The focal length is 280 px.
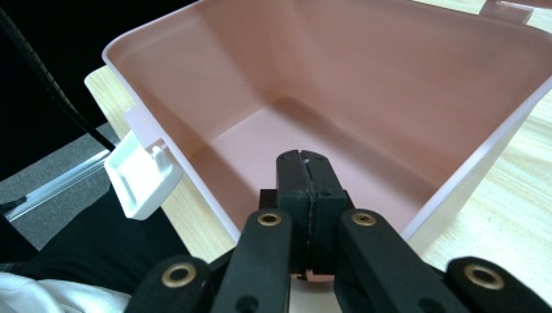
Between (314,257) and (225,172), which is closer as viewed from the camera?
(314,257)

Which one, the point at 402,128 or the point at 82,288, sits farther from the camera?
the point at 82,288

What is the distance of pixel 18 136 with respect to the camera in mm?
998

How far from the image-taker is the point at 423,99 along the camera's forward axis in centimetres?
18.7

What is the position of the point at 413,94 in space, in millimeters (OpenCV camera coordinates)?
(94, -42, 192)

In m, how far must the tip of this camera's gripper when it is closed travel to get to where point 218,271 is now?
0.06

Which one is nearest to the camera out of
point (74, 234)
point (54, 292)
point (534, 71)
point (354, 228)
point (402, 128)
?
point (354, 228)

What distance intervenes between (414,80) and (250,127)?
6.63 inches

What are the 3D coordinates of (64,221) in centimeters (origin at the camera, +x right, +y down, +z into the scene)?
(-77.6, 23.9, 103.3)

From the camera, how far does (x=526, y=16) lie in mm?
128

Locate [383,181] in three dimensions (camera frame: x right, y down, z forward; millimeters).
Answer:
(89, 21, 234)

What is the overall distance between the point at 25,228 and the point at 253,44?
1248 millimetres

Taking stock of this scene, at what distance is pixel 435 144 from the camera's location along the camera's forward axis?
0.20 metres

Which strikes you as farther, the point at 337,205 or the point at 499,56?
the point at 499,56

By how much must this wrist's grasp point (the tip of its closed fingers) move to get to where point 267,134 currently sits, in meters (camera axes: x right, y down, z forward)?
(-0.017, -0.028, 0.180)

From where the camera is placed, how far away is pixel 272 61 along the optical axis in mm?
289

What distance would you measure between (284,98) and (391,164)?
0.14 m

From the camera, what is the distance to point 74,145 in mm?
1291

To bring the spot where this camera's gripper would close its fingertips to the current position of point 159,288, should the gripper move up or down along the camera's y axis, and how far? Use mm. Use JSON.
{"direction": "down", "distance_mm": 18}

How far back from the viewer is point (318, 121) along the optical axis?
290mm

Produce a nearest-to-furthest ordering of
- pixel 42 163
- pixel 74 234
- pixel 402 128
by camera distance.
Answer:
1. pixel 402 128
2. pixel 74 234
3. pixel 42 163

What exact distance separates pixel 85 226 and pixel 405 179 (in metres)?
0.35

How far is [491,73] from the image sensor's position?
0.474 ft

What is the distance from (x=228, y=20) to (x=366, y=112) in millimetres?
141

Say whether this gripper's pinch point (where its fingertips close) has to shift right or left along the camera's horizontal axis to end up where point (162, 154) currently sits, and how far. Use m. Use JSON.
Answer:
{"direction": "left", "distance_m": 0.058}

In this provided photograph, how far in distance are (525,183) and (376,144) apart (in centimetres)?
11.2

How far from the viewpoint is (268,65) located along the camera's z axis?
0.946 ft
